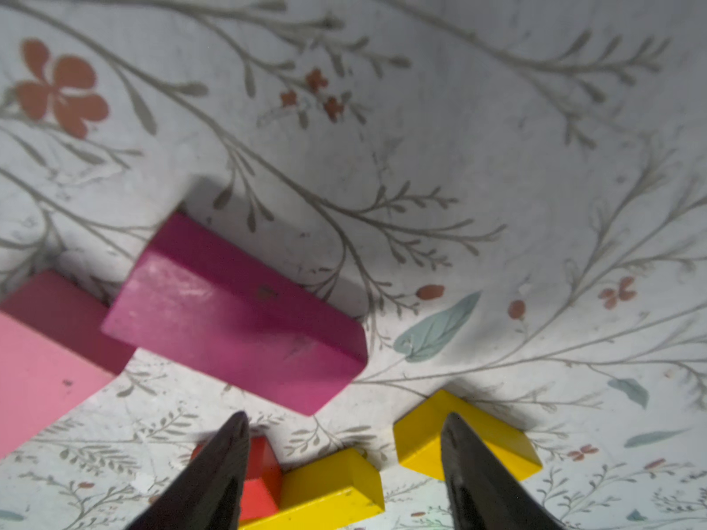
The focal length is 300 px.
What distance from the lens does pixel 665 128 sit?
2.80 inches

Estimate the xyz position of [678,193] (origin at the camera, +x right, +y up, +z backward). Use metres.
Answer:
(0.087, 0.018, -0.081)

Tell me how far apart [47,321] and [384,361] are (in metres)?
0.092

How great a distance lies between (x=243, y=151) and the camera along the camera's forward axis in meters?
0.065

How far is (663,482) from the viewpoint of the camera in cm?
18.5

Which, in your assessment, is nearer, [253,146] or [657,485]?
[253,146]

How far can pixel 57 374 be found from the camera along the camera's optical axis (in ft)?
0.241

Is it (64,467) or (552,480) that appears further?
(552,480)

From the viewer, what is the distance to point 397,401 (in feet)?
0.388

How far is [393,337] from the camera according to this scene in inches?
3.91

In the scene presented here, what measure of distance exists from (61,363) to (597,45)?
0.138 m

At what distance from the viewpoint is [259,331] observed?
7.5 centimetres

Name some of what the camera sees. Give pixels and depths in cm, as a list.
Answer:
- red cube (263, 477): 11.4 cm
- magenta block (237, 316): 7.2 cm

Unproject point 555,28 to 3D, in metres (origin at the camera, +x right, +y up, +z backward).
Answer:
(0.040, 0.043, -0.058)

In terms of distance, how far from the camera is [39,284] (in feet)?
0.230

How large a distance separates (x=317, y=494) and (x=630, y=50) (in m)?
0.162

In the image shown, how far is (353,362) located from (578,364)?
0.306ft

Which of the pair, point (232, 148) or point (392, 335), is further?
point (392, 335)
